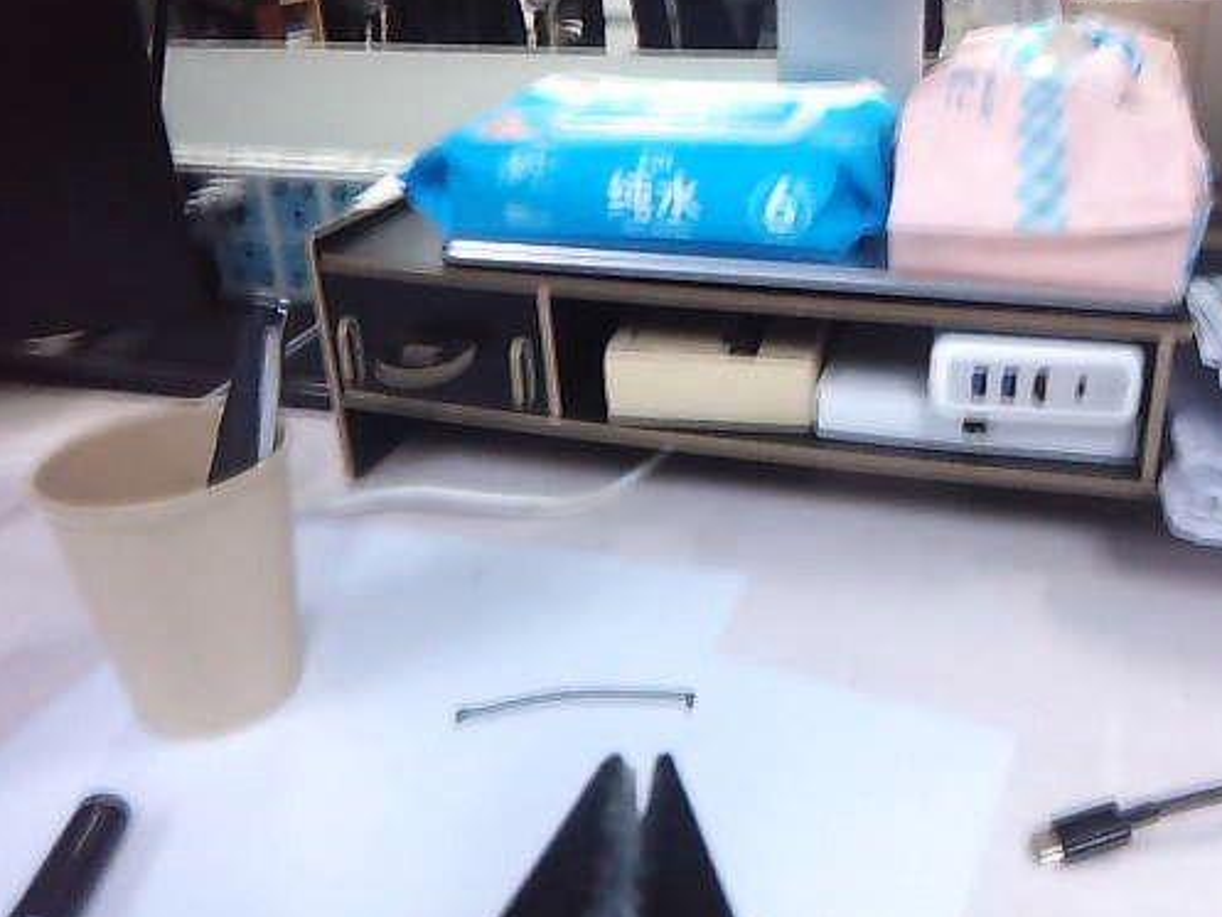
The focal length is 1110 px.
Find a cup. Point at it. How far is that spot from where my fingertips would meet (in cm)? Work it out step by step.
Where the fingertips would meet: pixel (647, 770), depth: about 9.6 cm
Cup: pixel (178, 574), depth: about 33.6 cm
Ahead = object depth - fingertip depth = 33.6 - 9.6 = 24.0 cm
Right of the fingertips: about -16.3 cm
Down from the fingertips: about 3.4 cm
Distance = sqrt(ahead^2 + right^2 + down^2) = sqrt(24.0^2 + (-16.3)^2 + 3.4^2) = 29.2 cm
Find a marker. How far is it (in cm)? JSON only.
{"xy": [62, 861], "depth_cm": 30.4}
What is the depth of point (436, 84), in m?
0.692
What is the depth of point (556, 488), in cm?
51.4
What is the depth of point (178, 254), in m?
0.570
